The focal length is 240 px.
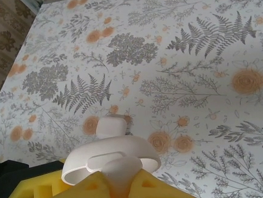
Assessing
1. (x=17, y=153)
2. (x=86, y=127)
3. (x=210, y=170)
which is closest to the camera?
(x=210, y=170)

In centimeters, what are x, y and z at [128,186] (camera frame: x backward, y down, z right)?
(-8.5, 3.1, -0.1)

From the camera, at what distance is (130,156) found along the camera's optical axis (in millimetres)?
95

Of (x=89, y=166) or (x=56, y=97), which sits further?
(x=56, y=97)

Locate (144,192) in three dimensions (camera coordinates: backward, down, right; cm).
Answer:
(-7.6, 3.0, 0.4)

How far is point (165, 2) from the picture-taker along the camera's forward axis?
53.8cm

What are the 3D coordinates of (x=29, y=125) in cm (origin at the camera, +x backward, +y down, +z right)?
(-55.0, 6.2, -24.3)

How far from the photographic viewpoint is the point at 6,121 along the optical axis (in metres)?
0.592

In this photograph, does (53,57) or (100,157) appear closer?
(100,157)

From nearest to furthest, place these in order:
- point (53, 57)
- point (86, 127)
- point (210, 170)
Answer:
1. point (210, 170)
2. point (86, 127)
3. point (53, 57)

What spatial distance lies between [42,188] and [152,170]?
0.057 metres

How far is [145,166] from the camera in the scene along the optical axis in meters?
0.105

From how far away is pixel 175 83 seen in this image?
441mm

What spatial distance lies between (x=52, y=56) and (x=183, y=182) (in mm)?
457

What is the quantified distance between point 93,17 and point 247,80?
41.6 cm

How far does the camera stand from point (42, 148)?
19.83 inches

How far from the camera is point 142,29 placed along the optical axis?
532mm

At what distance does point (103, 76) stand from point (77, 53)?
122mm

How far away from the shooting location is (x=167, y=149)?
0.395 metres

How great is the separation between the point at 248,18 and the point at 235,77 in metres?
0.121

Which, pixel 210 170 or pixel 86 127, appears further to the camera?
pixel 86 127

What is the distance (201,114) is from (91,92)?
0.780 feet

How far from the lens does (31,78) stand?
2.045 ft
